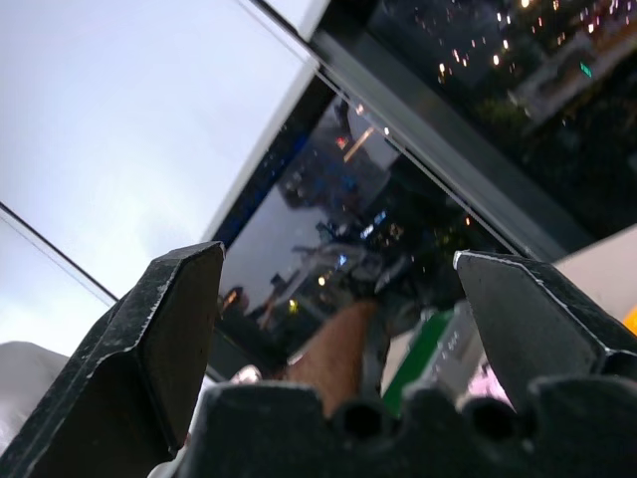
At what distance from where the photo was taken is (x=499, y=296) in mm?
84

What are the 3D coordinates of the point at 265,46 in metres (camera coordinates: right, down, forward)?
(-0.115, -0.445, 0.922)

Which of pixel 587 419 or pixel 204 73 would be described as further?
pixel 204 73

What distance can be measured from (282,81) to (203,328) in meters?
0.948

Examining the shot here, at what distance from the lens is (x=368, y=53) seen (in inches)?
34.68

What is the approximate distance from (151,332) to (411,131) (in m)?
0.906

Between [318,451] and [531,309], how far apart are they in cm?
5.1

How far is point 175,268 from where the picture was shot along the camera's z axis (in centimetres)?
7.4

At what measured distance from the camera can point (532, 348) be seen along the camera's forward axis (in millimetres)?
73

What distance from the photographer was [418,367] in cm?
58.3

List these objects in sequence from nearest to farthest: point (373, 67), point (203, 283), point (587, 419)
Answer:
point (587, 419), point (203, 283), point (373, 67)

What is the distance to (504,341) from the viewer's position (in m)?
0.084

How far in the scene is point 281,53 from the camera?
91.8 centimetres

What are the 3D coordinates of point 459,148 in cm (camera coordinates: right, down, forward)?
(32.6, -19.8, 89.0)

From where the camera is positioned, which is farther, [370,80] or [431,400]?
[370,80]

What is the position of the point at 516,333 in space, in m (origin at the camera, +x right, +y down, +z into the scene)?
(0.040, 0.019, 0.079)

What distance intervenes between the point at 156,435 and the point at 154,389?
1.1 cm

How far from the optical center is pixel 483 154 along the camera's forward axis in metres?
0.886

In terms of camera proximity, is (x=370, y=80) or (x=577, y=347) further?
(x=370, y=80)

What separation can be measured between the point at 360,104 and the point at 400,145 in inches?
5.31

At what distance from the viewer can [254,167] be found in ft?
3.465

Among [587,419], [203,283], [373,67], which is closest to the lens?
[587,419]
